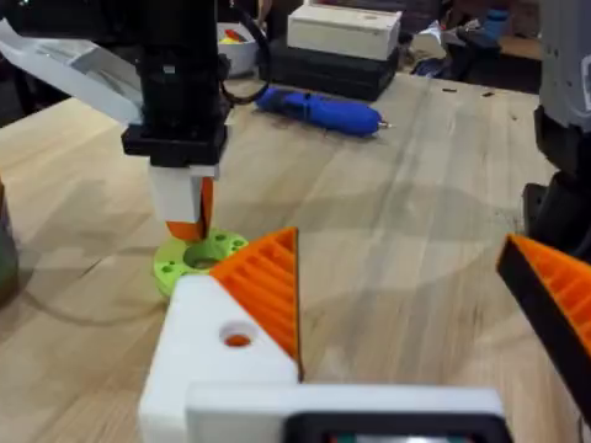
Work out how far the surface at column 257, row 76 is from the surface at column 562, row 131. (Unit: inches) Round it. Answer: About 24 in
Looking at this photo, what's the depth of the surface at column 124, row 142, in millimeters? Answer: About 308 mm
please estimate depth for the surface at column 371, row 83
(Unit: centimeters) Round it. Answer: About 77 cm
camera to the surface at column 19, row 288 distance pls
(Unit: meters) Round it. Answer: About 0.39 m
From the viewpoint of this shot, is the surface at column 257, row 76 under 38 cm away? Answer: No
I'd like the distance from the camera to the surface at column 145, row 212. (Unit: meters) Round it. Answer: About 0.49 m
